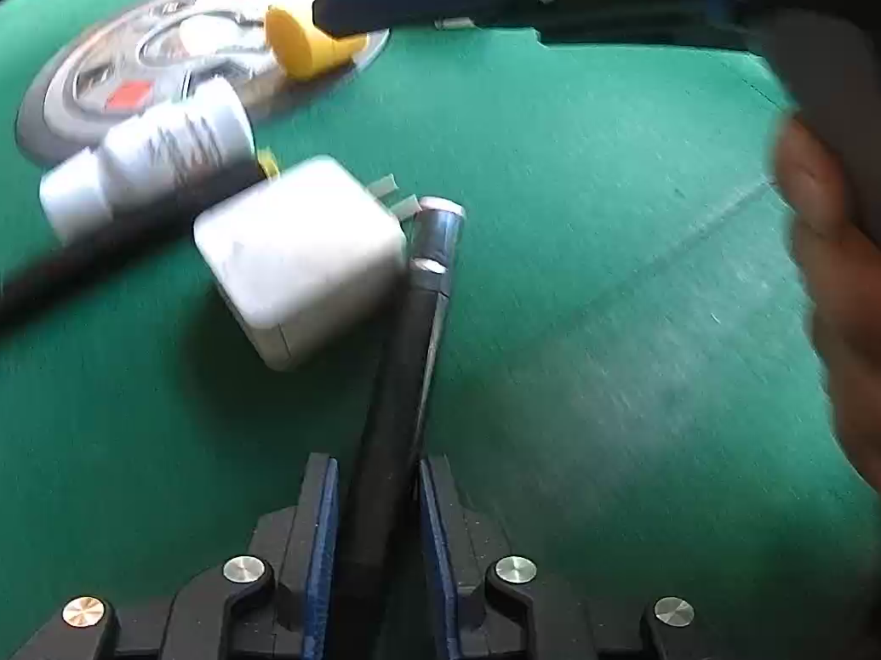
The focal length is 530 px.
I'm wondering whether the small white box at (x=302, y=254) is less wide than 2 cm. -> No.
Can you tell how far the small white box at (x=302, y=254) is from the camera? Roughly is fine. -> 13 cm.
